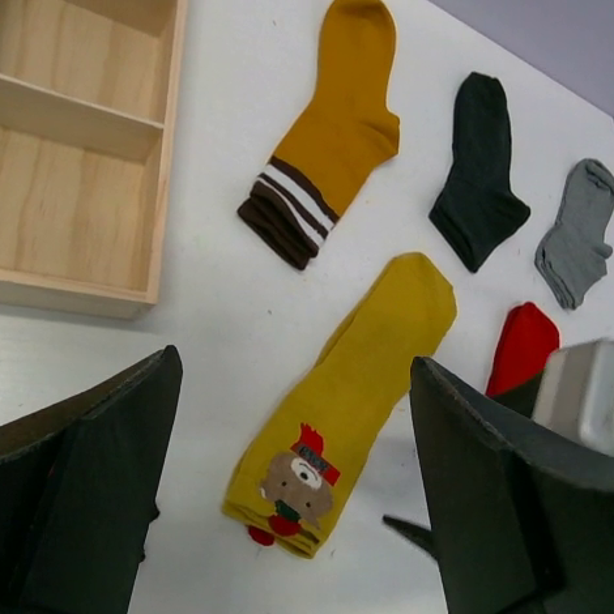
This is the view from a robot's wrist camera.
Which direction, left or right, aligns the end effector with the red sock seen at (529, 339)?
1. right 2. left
1
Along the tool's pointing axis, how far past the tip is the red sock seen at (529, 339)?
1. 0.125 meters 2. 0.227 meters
2
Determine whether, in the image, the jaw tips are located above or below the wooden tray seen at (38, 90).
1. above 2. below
2
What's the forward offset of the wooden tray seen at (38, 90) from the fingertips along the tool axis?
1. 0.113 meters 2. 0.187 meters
2
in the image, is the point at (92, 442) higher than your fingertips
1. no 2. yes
1
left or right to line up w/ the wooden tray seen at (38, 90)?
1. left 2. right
1
